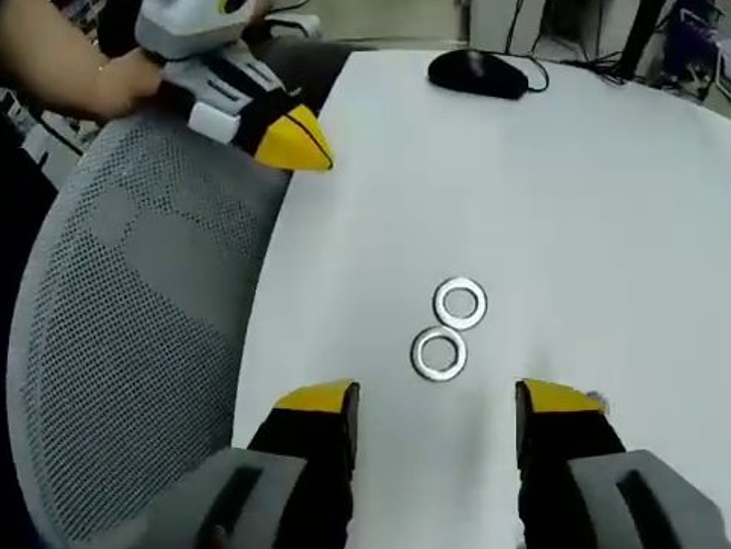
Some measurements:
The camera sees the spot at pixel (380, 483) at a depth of 0.169 meters.
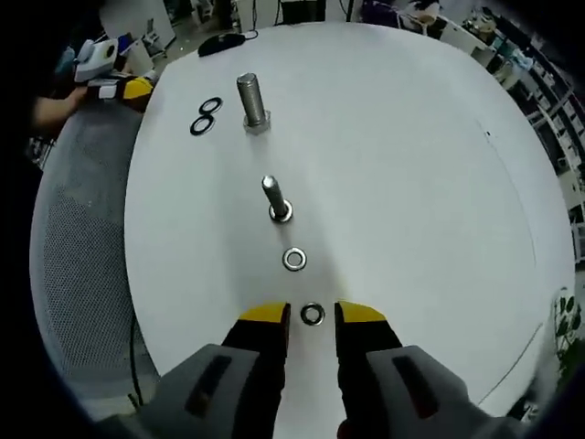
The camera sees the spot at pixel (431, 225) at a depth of 0.159 meters.
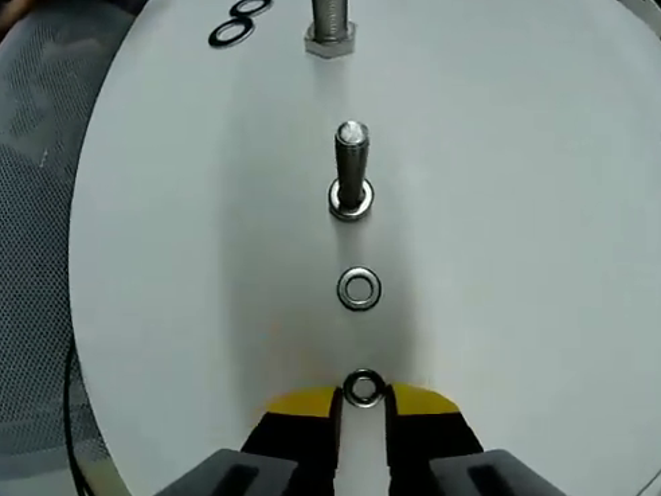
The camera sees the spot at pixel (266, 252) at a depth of 0.128 meters.
